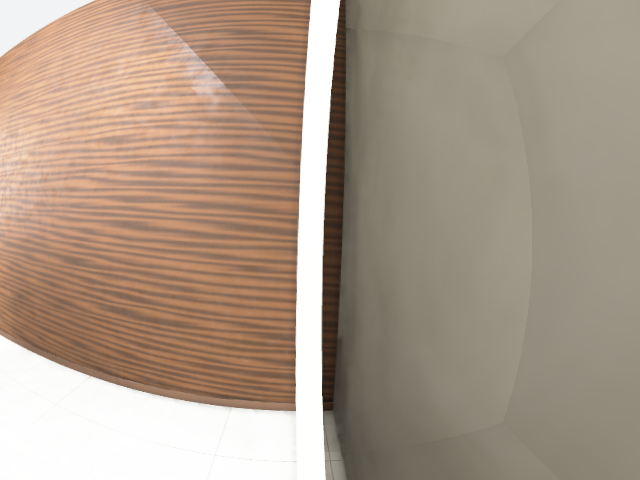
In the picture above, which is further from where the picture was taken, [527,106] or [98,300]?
[98,300]

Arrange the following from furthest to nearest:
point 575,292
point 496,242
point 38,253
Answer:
point 38,253 → point 496,242 → point 575,292

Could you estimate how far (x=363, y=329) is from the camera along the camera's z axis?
69.8 centimetres

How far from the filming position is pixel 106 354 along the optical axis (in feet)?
3.417

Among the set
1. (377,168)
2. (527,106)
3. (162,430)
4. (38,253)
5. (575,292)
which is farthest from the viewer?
(38,253)

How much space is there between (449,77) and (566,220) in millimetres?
242

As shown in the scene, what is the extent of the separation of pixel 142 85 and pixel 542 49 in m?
1.491

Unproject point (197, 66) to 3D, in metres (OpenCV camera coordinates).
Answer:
(-0.578, -0.819, 1.002)

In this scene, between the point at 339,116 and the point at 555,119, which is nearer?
the point at 555,119

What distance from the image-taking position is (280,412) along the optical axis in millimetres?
1104

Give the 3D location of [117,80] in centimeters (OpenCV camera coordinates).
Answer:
(-106.4, -83.8, 96.1)

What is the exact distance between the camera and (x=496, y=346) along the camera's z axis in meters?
0.199

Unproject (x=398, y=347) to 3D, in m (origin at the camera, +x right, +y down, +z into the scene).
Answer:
(0.140, 0.192, 0.443)

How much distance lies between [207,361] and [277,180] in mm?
875

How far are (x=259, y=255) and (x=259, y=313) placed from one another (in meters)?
0.248

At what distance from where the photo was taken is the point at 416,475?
0.285 meters

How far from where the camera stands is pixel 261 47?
40.21 inches

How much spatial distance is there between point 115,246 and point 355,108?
1.205 meters

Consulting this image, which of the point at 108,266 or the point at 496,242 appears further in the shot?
the point at 108,266

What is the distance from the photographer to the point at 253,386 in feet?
3.652

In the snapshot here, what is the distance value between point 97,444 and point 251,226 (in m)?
1.183

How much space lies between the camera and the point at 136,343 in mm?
1055

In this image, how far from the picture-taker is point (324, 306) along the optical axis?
1116 millimetres
